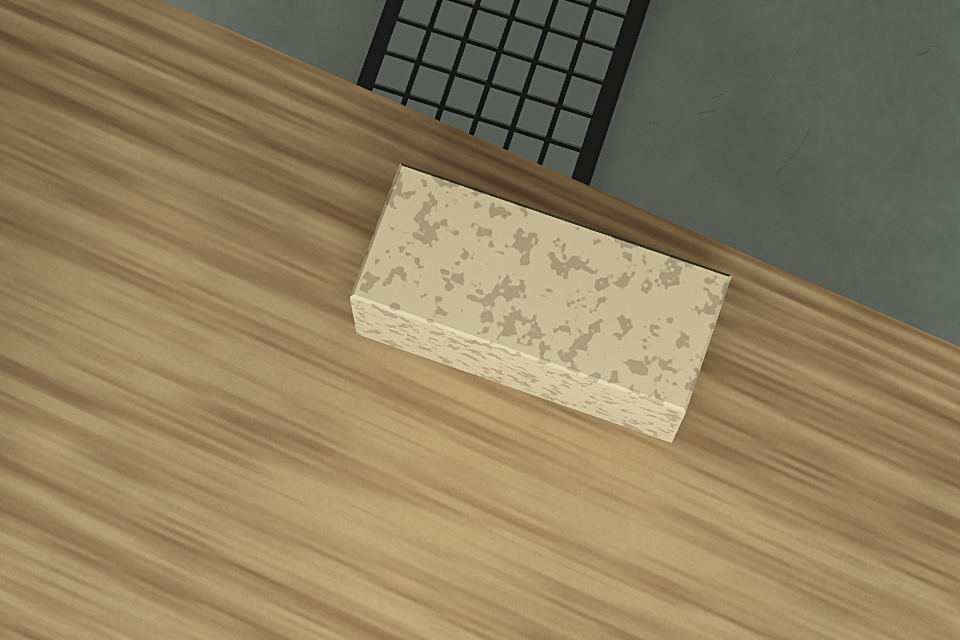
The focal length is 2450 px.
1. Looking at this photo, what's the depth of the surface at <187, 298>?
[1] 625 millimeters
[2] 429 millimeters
[1]
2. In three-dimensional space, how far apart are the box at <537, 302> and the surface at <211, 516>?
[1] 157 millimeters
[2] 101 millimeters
[2]
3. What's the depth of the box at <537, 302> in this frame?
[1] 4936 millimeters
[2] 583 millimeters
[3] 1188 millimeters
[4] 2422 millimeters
[2]
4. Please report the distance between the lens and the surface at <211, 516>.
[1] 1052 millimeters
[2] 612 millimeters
[2]
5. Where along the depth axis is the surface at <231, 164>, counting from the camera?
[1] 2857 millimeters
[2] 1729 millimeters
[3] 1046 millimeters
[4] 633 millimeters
[4]
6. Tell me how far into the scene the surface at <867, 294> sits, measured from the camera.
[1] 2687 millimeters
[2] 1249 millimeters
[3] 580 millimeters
[2]
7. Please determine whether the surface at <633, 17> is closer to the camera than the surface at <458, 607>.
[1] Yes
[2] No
[2]
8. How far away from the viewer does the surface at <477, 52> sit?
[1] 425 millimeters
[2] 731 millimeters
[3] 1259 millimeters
[3]
